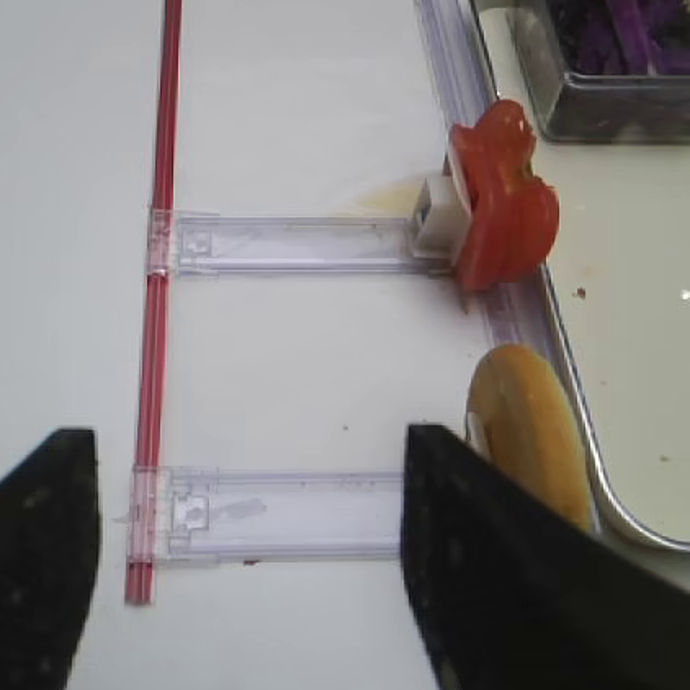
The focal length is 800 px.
**Question:** What's the remaining forward stroke to the red strip (millimetres)? Use a full sentence.
**Answer:** The remaining forward travel before the fingers are even with the red strip is 254 millimetres.

**Question:** Determine whether the gripper is lined up with the red strip to a tolerance of 50 millimetres. Answer yes or no.
**Answer:** No.

